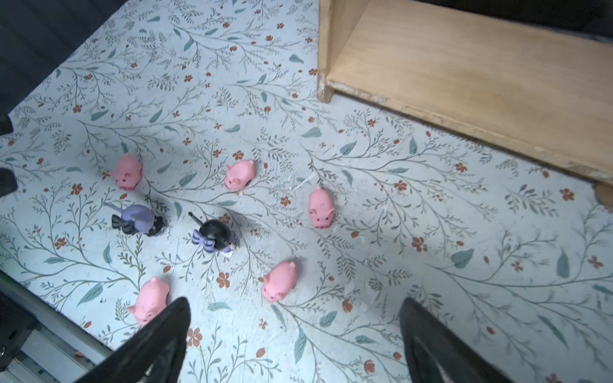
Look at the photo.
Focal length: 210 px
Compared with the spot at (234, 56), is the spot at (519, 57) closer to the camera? Yep
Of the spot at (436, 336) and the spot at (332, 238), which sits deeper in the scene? spot at (332, 238)
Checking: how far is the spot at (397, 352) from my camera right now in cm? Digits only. 23.2
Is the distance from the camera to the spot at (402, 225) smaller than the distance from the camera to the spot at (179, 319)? Nope
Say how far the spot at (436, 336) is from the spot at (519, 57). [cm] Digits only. 39.0
